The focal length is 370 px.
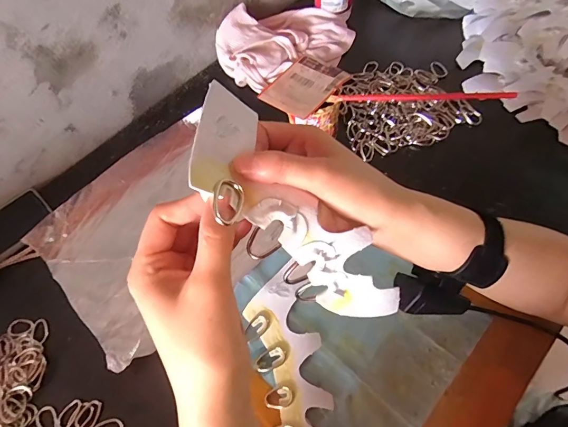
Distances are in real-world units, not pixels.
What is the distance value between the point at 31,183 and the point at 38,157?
4.0 centimetres

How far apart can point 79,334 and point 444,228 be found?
0.397m

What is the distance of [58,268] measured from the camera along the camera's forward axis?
452 mm

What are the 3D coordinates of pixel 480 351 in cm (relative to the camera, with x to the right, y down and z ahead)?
(19.7, 13.8, 36.6)

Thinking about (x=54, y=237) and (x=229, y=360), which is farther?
(x=54, y=237)

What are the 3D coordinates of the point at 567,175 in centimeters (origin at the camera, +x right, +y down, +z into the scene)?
(37.0, -5.0, 47.7)

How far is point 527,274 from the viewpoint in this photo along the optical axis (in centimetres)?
29.8

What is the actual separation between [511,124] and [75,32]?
1.908 feet

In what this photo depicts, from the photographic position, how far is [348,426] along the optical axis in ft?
1.142

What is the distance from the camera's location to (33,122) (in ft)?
1.537

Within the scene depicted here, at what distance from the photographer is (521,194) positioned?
497mm

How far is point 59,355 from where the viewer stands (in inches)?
15.90

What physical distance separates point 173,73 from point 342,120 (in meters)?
0.277

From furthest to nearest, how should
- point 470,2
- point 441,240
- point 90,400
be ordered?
point 470,2 > point 90,400 > point 441,240

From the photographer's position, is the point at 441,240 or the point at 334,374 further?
the point at 334,374

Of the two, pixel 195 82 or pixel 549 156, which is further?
pixel 195 82

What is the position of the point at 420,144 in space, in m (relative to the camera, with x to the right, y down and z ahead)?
(0.187, -0.095, 0.498)

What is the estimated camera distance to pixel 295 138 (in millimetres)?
254

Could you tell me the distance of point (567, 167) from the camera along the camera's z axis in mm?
479

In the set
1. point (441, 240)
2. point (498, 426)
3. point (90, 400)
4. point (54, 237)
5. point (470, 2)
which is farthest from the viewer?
point (470, 2)

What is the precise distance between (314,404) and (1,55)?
49.8 cm

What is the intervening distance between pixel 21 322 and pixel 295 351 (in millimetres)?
322

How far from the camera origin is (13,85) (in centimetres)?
42.8
